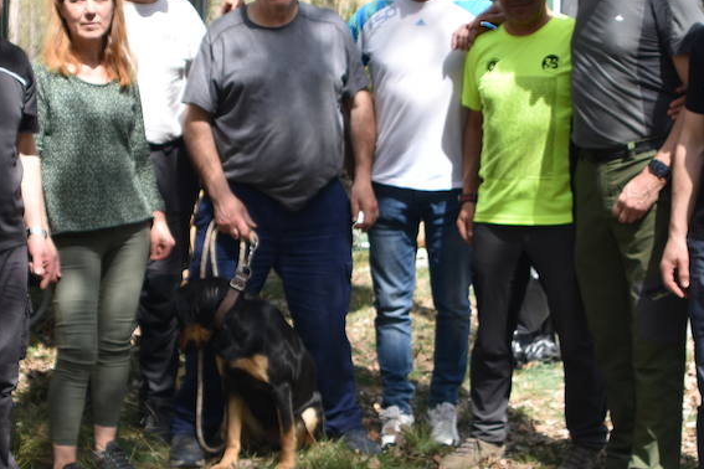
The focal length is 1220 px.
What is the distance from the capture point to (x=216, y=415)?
5.47 meters

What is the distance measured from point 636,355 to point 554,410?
1639mm

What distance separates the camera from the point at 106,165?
4615mm

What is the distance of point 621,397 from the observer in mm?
4891

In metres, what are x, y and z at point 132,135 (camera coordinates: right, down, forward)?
(-0.86, -0.38, 4.72)

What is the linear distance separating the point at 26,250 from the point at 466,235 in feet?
6.02

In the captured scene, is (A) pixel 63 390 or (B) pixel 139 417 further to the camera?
(B) pixel 139 417

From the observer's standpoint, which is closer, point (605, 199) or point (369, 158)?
point (605, 199)

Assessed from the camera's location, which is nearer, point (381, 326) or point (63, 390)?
point (63, 390)

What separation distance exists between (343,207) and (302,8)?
873 millimetres

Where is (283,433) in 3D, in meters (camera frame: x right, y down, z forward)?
(-0.30, 0.86, 5.24)

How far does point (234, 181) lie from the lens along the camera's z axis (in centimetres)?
515

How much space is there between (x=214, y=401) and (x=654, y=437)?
196cm

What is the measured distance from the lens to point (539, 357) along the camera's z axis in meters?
7.22

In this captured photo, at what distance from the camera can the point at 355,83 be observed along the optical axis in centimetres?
531

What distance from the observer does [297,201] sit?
515 cm

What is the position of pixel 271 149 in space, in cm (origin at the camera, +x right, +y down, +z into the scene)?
(-34, -35, 505)

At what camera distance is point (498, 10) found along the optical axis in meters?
5.03

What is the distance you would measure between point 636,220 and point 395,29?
153 cm

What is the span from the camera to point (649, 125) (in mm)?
4502

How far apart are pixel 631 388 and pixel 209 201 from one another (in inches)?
78.1
